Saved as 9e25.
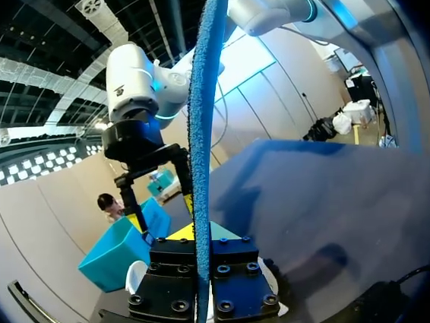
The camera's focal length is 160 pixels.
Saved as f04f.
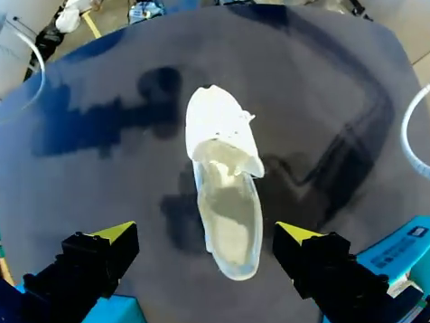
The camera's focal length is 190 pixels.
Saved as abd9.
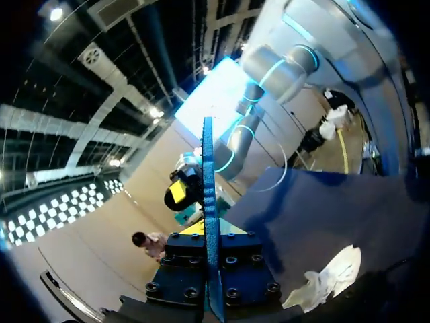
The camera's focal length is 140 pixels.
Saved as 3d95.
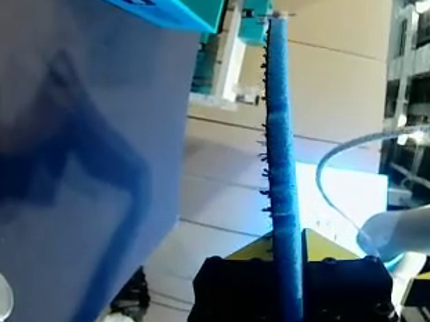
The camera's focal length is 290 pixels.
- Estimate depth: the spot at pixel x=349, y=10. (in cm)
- 206.3 cm
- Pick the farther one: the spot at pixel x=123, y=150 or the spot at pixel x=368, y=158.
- The spot at pixel x=368, y=158
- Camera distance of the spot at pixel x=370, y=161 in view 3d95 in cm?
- 202.9 cm
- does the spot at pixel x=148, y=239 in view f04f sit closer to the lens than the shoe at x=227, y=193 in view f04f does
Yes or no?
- No
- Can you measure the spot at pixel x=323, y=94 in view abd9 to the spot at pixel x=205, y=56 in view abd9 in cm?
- 495.6 cm
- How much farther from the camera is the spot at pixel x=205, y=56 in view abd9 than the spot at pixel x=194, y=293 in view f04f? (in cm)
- 438.5 cm
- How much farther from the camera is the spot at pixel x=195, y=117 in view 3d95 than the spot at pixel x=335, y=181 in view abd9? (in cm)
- 190.7 cm
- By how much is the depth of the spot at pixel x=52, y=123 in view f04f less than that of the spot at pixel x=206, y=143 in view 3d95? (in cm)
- 195.8 cm
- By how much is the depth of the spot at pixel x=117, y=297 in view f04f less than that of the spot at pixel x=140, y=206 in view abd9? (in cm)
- 216.2 cm
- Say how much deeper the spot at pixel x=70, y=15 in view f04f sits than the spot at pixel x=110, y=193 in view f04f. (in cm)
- 78.8 cm
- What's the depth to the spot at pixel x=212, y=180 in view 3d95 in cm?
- 229.4 cm
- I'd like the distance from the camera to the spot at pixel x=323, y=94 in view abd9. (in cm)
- 173.3 cm
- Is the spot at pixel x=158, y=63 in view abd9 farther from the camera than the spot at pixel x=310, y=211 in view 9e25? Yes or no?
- Yes
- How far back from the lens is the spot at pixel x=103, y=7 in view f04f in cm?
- 129.2 cm
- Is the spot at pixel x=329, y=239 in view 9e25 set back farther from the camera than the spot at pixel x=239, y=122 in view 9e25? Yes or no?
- No
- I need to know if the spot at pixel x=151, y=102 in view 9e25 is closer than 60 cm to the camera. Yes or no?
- Yes
